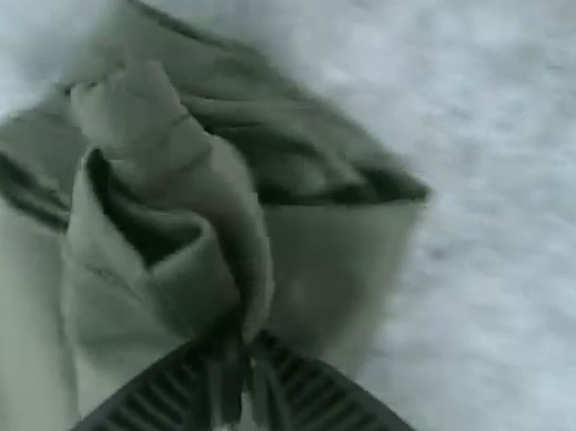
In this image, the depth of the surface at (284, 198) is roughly 188 millimeters.
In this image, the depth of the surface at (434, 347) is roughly 222 millimeters.
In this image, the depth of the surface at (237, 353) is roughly 123 millimeters.
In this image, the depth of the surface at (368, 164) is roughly 197 millimeters.
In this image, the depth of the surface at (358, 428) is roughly 97 millimeters.
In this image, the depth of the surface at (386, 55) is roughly 215 millimeters.
